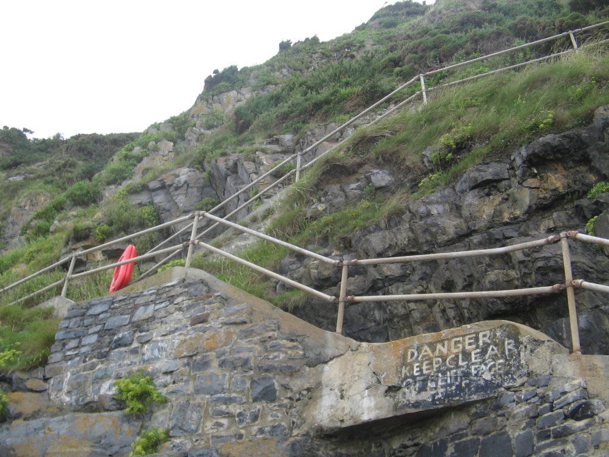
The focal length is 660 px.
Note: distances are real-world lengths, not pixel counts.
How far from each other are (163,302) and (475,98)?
619cm

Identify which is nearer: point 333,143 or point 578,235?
point 578,235

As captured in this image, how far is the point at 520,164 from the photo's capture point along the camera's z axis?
8.02 meters

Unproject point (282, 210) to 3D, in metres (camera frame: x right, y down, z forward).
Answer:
(-0.35, -0.27, 10.37)

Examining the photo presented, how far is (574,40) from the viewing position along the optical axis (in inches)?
472

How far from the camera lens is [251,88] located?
77.7 feet

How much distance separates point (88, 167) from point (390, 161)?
48.3 ft

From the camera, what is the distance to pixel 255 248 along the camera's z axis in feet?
31.1

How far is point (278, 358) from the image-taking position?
240 inches

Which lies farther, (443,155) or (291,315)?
(443,155)

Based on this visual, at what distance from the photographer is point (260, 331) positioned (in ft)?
20.9

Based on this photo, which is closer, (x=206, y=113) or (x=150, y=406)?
(x=150, y=406)

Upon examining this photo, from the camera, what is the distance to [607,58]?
966 cm

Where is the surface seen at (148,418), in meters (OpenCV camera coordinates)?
(-1.46, 1.78, 6.19)

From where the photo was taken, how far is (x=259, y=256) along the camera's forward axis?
9117mm

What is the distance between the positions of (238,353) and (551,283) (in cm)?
302

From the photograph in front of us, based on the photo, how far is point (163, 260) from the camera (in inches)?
341

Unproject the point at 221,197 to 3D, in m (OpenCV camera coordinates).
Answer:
(-1.87, -0.69, 14.91)

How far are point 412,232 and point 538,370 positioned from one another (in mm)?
3299

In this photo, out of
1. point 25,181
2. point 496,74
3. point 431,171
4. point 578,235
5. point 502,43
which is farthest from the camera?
point 25,181

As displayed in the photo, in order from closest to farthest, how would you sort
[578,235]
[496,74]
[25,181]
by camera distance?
[578,235]
[496,74]
[25,181]

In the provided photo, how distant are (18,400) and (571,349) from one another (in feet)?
17.9

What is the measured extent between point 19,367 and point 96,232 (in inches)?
255
